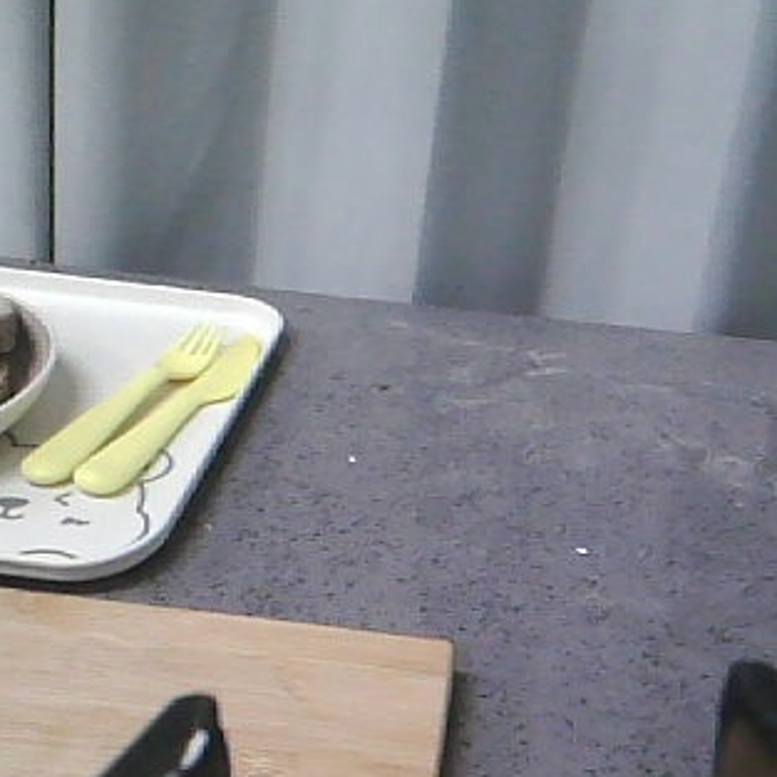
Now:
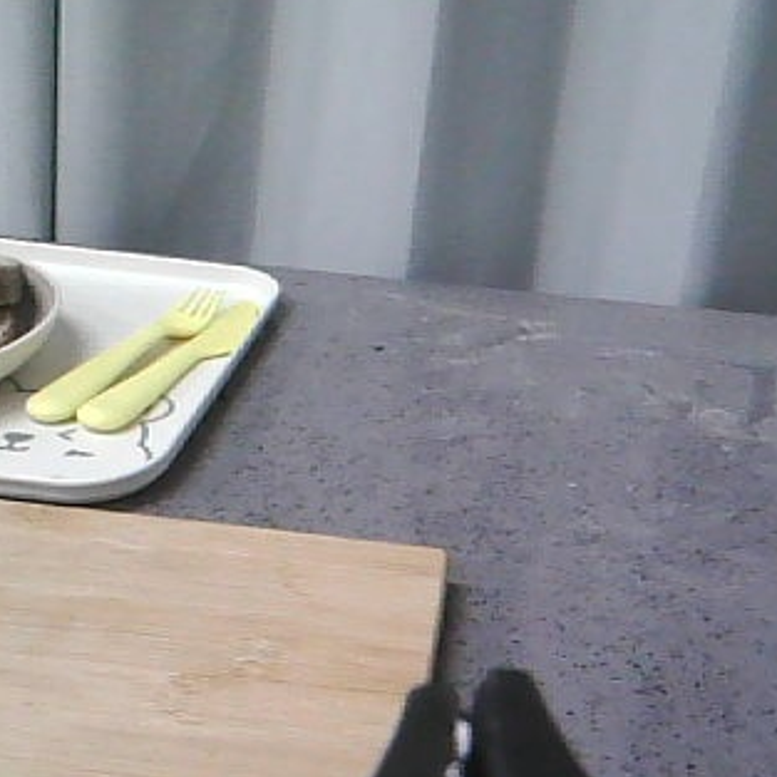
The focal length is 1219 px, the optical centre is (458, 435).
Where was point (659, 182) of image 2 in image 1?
[673, 204]
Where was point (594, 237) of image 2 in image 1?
[606, 258]
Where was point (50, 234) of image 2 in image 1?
[49, 255]
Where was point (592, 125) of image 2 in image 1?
[604, 145]
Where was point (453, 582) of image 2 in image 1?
[458, 672]
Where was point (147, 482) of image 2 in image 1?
[144, 557]
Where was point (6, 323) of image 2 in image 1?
[1, 374]
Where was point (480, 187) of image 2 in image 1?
[489, 207]
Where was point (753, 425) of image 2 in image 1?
[768, 476]
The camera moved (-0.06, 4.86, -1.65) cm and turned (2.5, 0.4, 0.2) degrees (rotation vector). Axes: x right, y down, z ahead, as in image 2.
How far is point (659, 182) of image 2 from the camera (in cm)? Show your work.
In image 1: (673, 204)
Lens distortion: small
With the camera's turn undone = (673, 204) rotated by (-2.5, -0.4, -0.2) degrees = (662, 258)
Shift in y = 258 - 182 = 76 px
Pixels from centre = 258 - 435 = -177 px
Depth = (focal length × move down - pixels from centre × move ahead) / shift = (1219 × 4.86 - (-177) × (-1.65)) / 76 = (5924.34 - 292.05) / 76 = 5632.29 / 76 = 74.1 cm
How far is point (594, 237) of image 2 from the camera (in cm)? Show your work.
In image 1: (606, 258)
Lens distortion: small
With the camera's turn undone = (606, 258) rotated by (-2.5, -0.4, -0.2) degrees = (596, 312)
Shift in y = 312 - 237 = 75 px
Pixels from centre = 312 - 435 = -123 px
Depth = (focal length × move down - pixels from centre × move ahead) / shift = (1219 × 4.86 - (-123) × (-1.65)) / 75 = (5924.34 - 202.95) / 75 = 5721.39 / 75 = 76.3 cm
